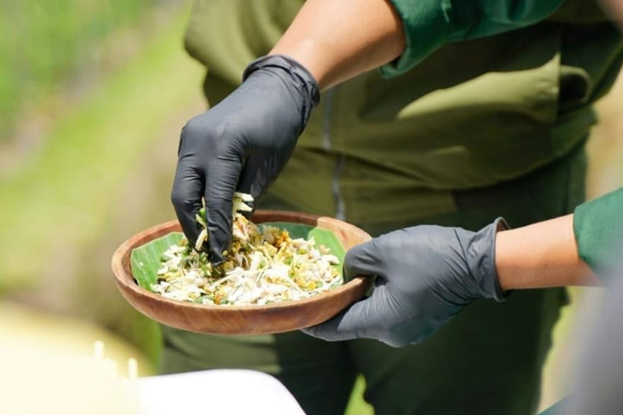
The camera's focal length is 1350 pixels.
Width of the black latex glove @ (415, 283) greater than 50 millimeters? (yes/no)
yes
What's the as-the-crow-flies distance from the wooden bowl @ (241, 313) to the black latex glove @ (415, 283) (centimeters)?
18.2 centimeters
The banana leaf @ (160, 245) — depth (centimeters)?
136.8 centimeters
